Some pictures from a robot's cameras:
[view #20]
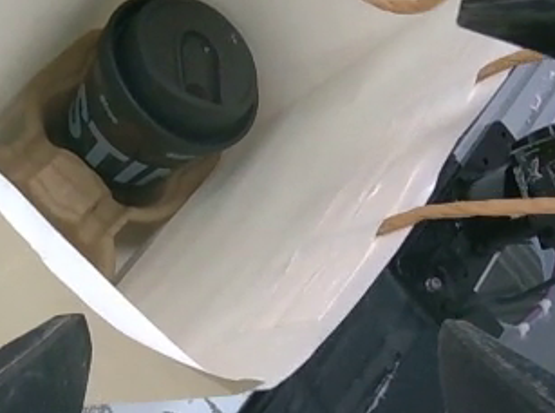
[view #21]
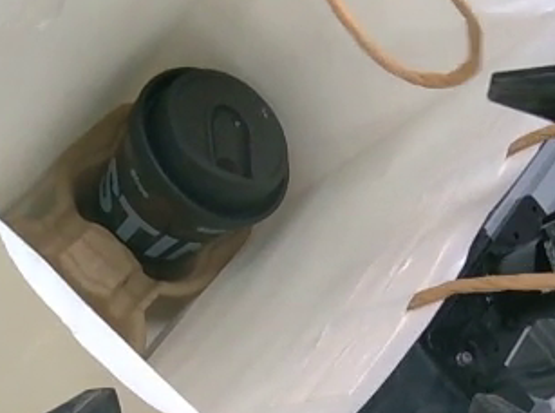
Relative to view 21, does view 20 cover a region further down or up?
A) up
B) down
B
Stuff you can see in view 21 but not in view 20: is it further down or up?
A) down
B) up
B
